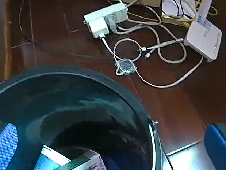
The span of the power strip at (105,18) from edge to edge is 7.9 cm.
